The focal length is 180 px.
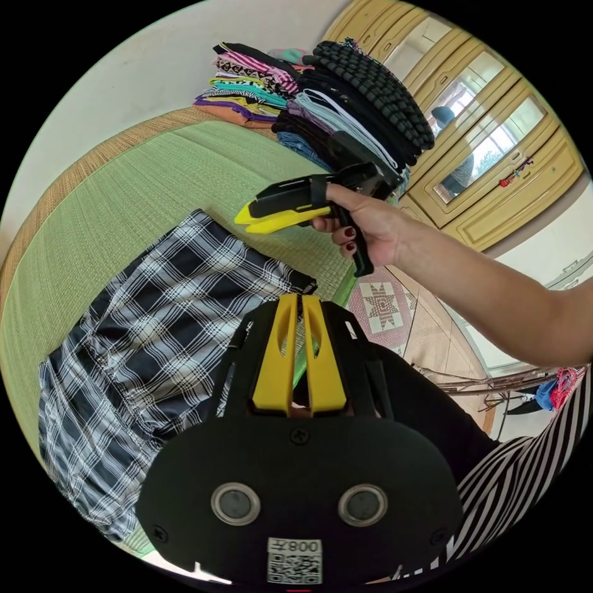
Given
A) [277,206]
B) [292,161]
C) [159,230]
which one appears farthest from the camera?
[292,161]

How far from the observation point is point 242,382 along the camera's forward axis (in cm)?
6.7

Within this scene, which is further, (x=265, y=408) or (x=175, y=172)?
(x=175, y=172)

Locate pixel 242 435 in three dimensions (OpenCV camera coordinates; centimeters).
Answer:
(-1.8, 4.5, 4.5)

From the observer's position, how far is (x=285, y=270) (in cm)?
24.8

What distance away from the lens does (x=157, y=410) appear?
0.414ft

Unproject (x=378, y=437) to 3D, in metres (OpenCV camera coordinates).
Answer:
(0.026, 0.046, 0.042)

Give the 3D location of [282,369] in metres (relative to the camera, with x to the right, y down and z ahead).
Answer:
(-0.006, 0.032, 0.074)

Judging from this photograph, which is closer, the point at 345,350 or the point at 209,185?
the point at 345,350

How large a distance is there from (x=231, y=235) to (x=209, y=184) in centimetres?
16.8

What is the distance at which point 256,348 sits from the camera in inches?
3.24

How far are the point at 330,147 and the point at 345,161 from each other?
0.186ft

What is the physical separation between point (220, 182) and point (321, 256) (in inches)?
10.43

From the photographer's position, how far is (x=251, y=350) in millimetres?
81

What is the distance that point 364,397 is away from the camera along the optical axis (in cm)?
6.0

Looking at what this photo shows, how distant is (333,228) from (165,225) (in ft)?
0.931

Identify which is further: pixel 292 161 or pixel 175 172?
pixel 292 161

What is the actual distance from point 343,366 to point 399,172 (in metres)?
0.548

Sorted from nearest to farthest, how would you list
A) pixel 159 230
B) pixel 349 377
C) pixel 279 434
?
pixel 279 434
pixel 349 377
pixel 159 230

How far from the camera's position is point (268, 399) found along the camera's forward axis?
0.203ft

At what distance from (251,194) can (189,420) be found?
0.377 meters

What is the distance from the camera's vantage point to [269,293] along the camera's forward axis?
0.233 m

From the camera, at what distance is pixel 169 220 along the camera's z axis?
9.88 inches
